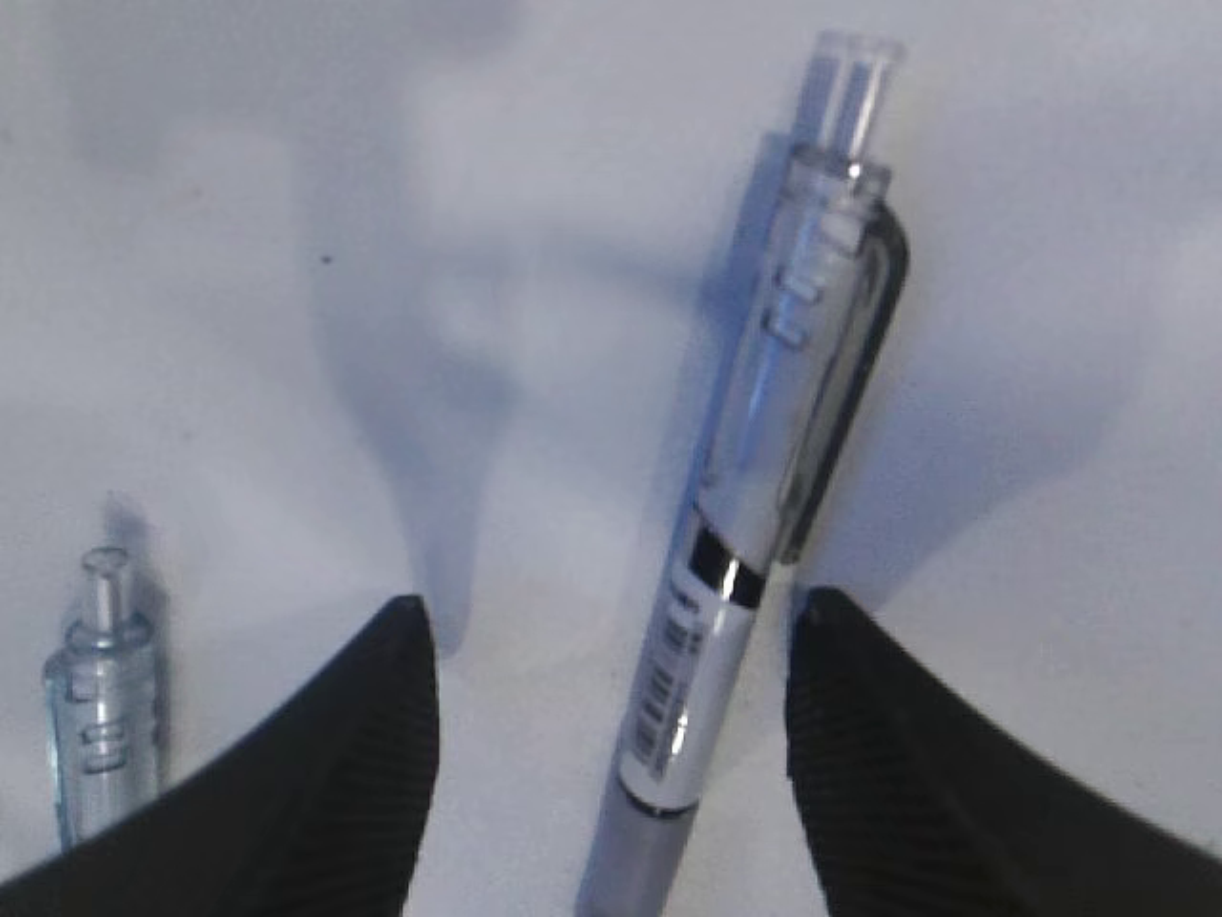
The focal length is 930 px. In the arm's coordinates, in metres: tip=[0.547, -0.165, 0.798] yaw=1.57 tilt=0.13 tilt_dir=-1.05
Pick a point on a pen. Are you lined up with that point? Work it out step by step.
Pen: pixel (829, 277)
Spot straight below the gripper: (607, 603)
Offset right in the picture ≈ 0.023 m
Offset up in the picture ≈ 0.048 m
Picture right, in the arm's axes = (cos(yaw), sin(yaw)) = (cos(1.57), sin(1.57)) = (0.001, 1.000)
Picture up, in the arm's axes = (-sin(yaw), cos(yaw)) = (-1.000, 0.001)
Move = offset right * picture right + offset up * picture up = 0.023 * (0.001, 1.000) + 0.048 * (-1.000, 0.001) = (-0.048, 0.023) m
Goal = tip + move = (0.547, -0.165) + (-0.048, 0.023) = (0.499, -0.142) m
Distance to move = sqrt((-0.048)^2 + 0.023^2) = 0.053 m
Lined up (within 0.02 m)? 0.053 >= 0.02, so no
